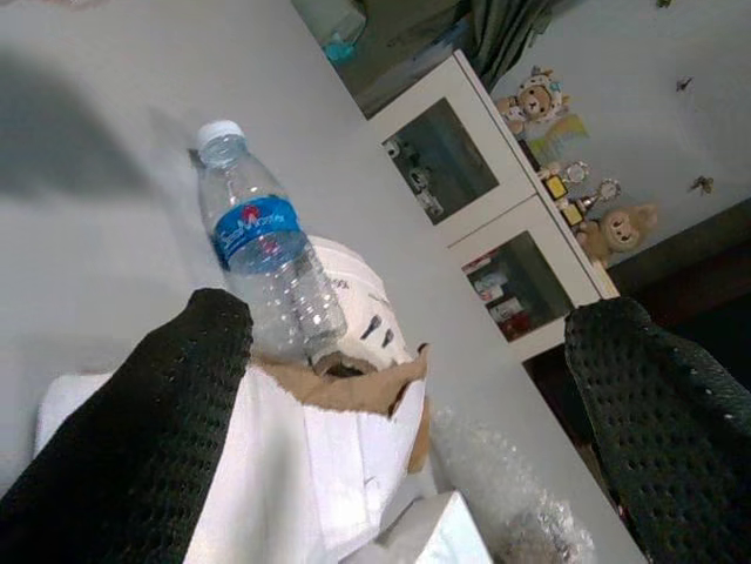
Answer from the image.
Please estimate the real-world length of the plastic bottle, taking its longest visible dimension.
6.2 inches
Quick check: width of the plastic bottle?
2.0 inches
